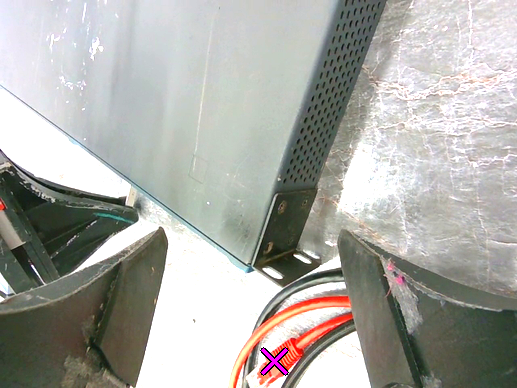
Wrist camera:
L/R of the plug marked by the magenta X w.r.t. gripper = right
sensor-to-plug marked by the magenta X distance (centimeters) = 18.6
